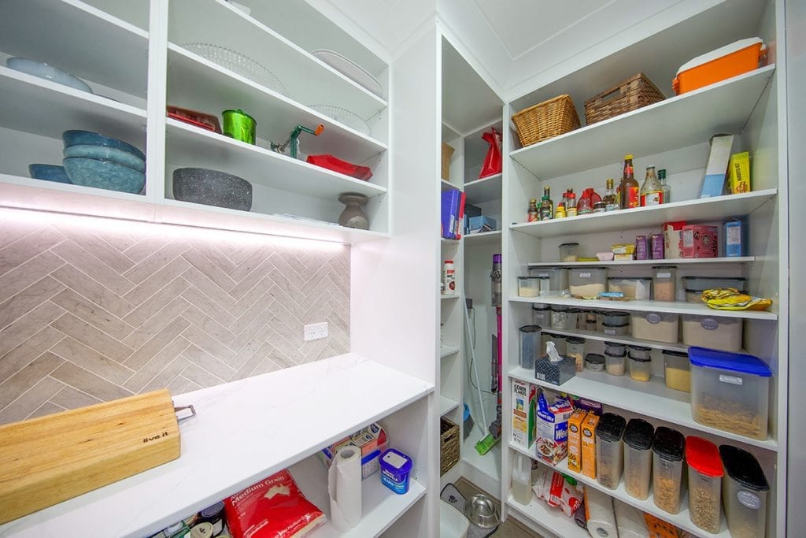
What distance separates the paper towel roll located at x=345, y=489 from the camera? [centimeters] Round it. approx. 79 centimeters
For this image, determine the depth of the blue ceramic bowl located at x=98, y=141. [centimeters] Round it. approx. 63 centimeters
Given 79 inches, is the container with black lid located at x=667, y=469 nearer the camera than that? yes
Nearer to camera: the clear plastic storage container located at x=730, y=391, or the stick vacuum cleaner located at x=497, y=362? the clear plastic storage container
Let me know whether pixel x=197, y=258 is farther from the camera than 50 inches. no
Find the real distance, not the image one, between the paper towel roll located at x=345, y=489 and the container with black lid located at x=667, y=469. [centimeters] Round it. approx. 100 centimeters
